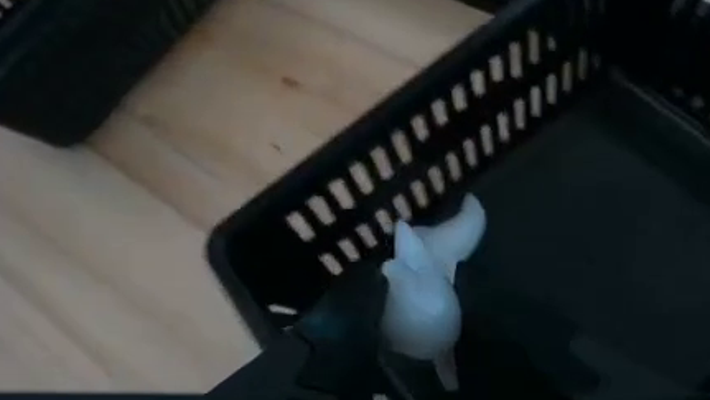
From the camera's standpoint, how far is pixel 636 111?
0.578 ft

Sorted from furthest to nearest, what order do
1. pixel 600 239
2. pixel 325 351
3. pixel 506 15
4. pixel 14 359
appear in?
pixel 14 359 > pixel 600 239 > pixel 506 15 > pixel 325 351

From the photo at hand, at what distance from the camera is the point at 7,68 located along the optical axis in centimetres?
17.0

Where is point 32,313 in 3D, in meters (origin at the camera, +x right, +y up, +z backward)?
(-0.117, -0.041, -0.196)

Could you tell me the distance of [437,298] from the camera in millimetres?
95

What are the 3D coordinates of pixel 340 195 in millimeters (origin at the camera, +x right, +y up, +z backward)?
(-4, 2, -165)

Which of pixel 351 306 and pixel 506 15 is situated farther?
pixel 506 15

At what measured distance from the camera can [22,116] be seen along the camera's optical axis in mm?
185

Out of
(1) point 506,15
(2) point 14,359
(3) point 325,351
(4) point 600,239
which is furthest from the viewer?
(2) point 14,359

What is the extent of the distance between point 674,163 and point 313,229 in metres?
0.12

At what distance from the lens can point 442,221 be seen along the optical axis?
0.17m

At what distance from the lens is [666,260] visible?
157mm

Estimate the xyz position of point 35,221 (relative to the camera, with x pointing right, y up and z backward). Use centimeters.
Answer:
(-12.6, -0.8, -21.2)

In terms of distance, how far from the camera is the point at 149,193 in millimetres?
207

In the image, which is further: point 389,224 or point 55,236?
point 55,236

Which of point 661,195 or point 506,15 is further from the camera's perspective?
point 661,195

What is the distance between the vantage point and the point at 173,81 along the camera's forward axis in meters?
0.23

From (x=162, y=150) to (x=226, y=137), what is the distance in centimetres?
2.7

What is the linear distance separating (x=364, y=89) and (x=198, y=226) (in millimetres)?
81

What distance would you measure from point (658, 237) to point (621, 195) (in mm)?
17

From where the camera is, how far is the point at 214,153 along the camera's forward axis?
20.8 centimetres

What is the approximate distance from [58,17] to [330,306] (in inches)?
5.94

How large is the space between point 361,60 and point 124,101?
0.337ft
